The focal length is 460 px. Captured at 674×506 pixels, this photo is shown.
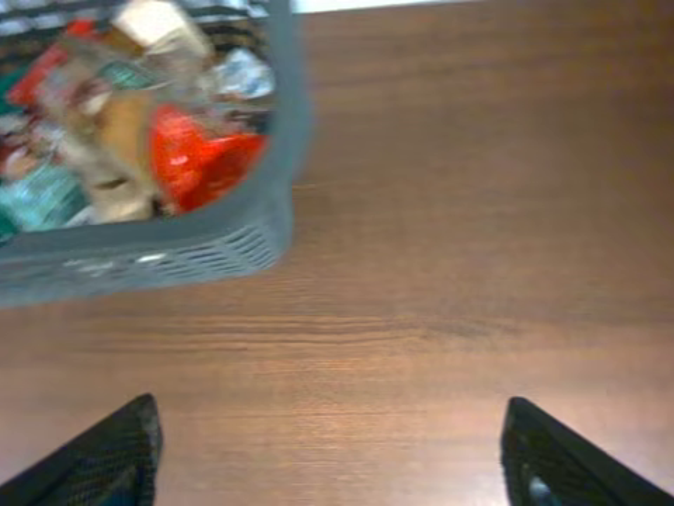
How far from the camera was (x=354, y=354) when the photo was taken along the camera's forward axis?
476mm

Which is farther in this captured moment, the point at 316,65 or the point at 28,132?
the point at 316,65

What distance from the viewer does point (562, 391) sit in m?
0.458

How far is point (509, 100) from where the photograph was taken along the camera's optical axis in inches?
21.32

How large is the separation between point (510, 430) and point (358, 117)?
1.622ft

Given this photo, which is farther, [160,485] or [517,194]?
[517,194]

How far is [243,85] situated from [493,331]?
0.354 meters

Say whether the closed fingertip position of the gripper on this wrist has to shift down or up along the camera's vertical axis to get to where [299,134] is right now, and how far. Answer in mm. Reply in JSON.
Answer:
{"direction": "up", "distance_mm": 95}

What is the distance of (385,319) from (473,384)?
0.110 meters

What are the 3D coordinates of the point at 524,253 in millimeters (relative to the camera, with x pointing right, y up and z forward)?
(203, -1, 494)

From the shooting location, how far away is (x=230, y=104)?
401mm

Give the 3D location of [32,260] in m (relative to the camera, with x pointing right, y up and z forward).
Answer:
(-0.151, -0.004, 0.224)

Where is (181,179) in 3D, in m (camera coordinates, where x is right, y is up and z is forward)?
(-0.091, 0.043, 0.265)

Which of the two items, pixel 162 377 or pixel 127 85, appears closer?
pixel 127 85

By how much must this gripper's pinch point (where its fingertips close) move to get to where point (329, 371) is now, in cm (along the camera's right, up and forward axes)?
(-0.7, -8.8, 37.8)

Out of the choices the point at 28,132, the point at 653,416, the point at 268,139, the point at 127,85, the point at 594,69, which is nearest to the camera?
the point at 268,139

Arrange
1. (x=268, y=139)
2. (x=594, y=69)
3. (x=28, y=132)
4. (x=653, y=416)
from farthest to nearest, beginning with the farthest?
(x=594, y=69) → (x=653, y=416) → (x=28, y=132) → (x=268, y=139)

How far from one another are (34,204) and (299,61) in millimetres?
317

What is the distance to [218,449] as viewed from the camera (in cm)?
45.9

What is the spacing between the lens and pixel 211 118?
278 mm

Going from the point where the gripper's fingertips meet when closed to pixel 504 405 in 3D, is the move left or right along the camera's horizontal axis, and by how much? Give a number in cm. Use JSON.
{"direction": "right", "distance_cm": 16.9}

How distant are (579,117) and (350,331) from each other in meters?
0.364

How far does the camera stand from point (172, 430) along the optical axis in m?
0.465

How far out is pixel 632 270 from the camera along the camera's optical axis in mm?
485

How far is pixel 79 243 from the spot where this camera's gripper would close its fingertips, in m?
0.185

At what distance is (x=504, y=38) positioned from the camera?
1.847 feet

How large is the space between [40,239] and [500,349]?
0.415 metres
